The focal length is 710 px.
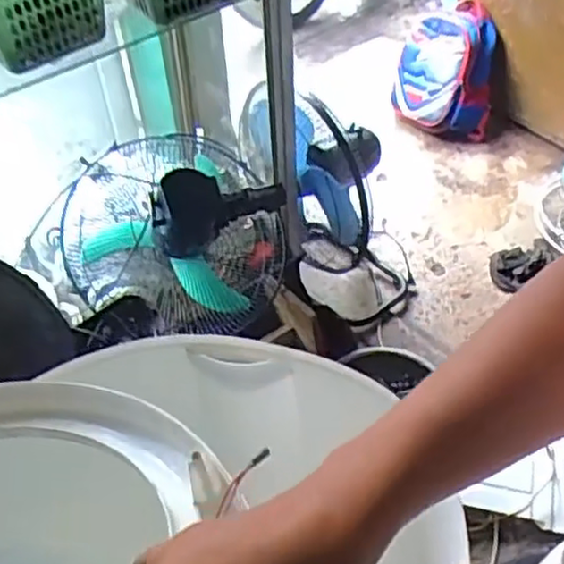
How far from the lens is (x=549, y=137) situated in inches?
81.16

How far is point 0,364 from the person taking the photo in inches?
40.84

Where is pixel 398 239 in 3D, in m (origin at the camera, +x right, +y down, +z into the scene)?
(0.310, -0.112, 1.891)

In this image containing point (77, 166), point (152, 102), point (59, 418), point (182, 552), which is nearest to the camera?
point (182, 552)

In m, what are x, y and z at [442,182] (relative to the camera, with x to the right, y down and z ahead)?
(0.459, -0.279, 2.036)

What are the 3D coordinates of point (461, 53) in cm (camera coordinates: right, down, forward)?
(50.7, -64.0, 204.3)

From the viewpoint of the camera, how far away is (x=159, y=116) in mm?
1503

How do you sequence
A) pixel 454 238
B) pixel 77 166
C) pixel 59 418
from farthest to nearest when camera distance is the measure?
pixel 454 238, pixel 77 166, pixel 59 418

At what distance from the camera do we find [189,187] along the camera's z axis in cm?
122.4

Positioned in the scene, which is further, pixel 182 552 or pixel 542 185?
pixel 542 185

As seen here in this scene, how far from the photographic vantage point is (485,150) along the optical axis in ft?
6.892

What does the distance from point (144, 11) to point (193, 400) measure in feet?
2.311

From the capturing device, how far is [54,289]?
1435 millimetres

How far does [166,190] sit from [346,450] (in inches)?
37.50

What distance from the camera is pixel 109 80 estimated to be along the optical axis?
5.324ft

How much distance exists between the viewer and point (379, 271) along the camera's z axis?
179.3 centimetres

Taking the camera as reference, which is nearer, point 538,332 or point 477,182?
point 538,332

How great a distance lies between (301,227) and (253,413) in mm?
935

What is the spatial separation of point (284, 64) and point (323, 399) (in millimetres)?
675

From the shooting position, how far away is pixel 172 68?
1377 millimetres

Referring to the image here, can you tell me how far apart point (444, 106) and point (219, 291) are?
3.539 ft

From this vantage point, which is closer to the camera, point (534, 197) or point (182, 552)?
point (182, 552)

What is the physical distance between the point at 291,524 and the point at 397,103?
2.053 m
